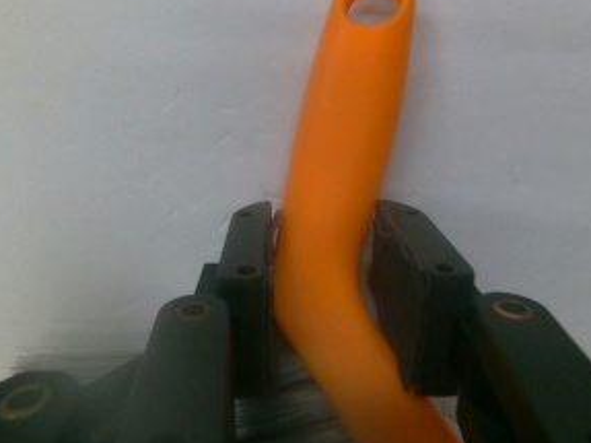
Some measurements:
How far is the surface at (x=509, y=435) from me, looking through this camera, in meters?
0.061 m
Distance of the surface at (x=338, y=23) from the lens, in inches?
3.9 in
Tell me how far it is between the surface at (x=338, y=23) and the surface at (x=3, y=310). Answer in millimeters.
106 mm
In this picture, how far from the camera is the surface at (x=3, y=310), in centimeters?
10.9 cm
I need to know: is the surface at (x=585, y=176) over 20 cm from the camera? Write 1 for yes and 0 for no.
0
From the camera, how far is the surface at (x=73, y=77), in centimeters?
13.4 cm
